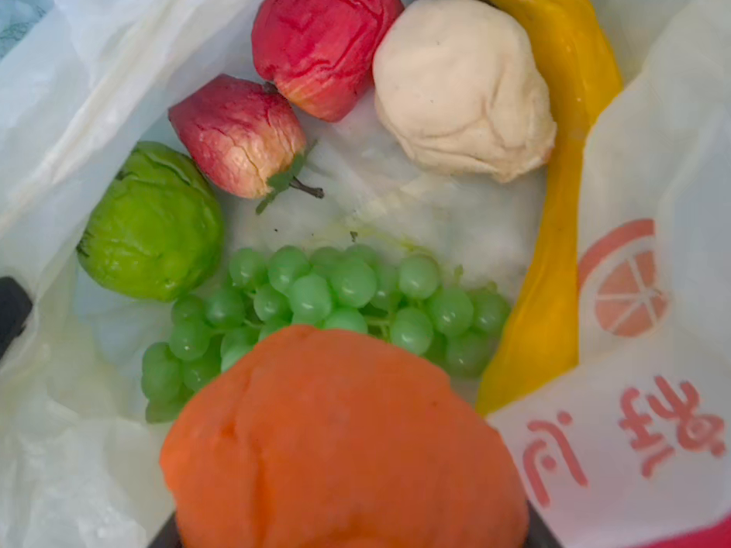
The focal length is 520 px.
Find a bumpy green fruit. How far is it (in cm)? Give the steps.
Pixel: (153, 223)
Edges: (121, 294), (199, 172)
Size in pixels = √((199 − 121)² + (294 − 172)²) = 145 px
Actual size ≈ 6.5 cm
Distance from the camera = focal length × actual size / size in pixels = 520 × 6.5 / 145 = 23.3 cm
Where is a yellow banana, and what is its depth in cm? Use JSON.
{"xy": [556, 182], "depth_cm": 21.4}
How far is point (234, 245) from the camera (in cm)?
28.0
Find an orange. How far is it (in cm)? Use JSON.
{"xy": [347, 488], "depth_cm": 7.6}
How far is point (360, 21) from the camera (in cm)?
21.9
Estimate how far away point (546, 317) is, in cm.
19.9
